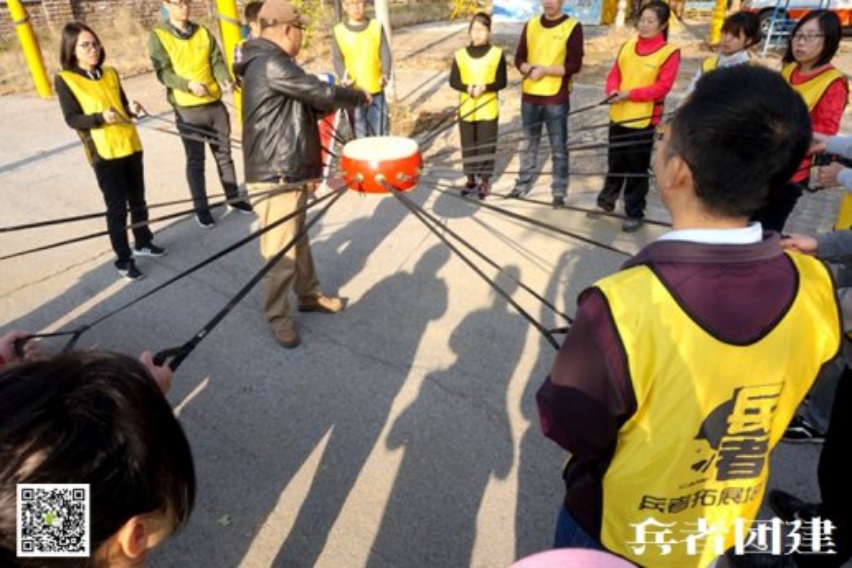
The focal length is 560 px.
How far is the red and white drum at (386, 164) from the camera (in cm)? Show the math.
Edge pixels: (339, 164), (423, 164)
Actual size ≈ 32.9 cm
Apparent size = 423 − 339 = 84 px
Depth = focal length × actual size / apparent size = 560 × 32.9 / 84 = 219.3 cm
